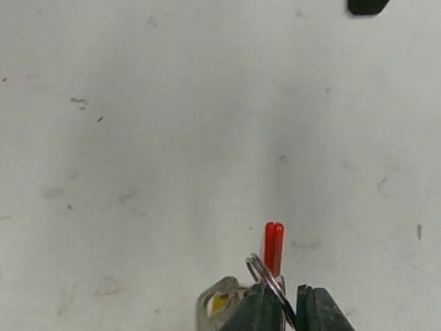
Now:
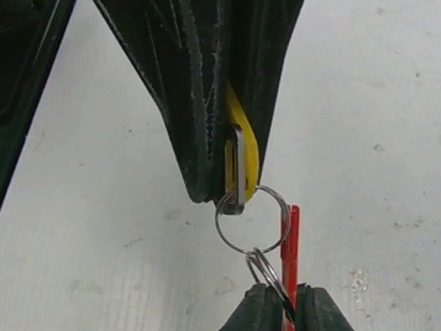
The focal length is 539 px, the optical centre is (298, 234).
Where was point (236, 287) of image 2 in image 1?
[120, 289]
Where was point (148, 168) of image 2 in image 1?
[25, 131]
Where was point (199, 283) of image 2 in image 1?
[77, 281]
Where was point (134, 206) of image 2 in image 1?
[1, 175]
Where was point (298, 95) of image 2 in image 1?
[208, 83]
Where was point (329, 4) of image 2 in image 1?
out of view
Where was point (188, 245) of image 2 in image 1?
[67, 233]
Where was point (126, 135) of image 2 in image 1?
out of view
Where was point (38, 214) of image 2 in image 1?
out of view
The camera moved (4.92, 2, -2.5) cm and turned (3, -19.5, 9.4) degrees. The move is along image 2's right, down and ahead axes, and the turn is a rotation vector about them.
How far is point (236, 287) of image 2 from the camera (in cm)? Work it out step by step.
Match in image 1: (120, 289)
Lens distortion: small
Corrected for the turn = (120, 289) rotated by (-3, 19.5, -9.4) degrees = (321, 327)
Shift in x = 321 − 236 = 85 px
Pixels from centre = 321 − 298 = 23 px
Depth = (focal length × move right − pixels from centre × move ahead) / shift = (539 × 4.92 − 23 × (-2.5)) / 85 = (2651.88 − (-57.5)) / 85 = 2709.38 / 85 = 31.9 cm
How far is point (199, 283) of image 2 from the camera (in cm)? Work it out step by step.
Match in image 1: (77, 281)
Lens distortion: small
Corrected for the turn = (77, 281) rotated by (-3, 19.5, -9.4) degrees = (282, 324)
Shift in x = 282 − 199 = 83 px
Pixels from centre = 282 − 298 = -16 px
Depth = (focal length × move right − pixels from centre × move ahead) / shift = (539 × 4.92 − (-16) × (-2.5)) / 83 = (2651.88 − 40) / 83 = 2611.88 / 83 = 31.5 cm
